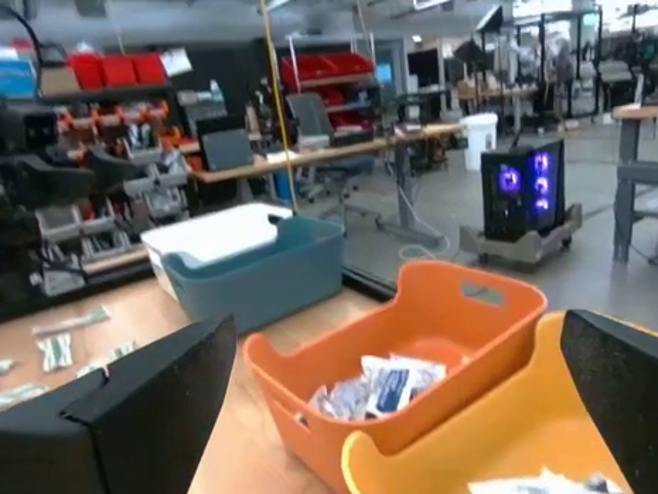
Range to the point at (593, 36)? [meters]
3.529m from the camera.
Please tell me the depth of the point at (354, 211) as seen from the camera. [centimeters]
Maybe 300.2cm.
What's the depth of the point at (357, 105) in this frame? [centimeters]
Roughly 282.0cm from the viewpoint.
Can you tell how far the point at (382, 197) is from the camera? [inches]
127.6in, roughly.
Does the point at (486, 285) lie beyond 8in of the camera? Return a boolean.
true
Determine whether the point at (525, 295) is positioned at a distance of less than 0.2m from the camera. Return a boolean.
false
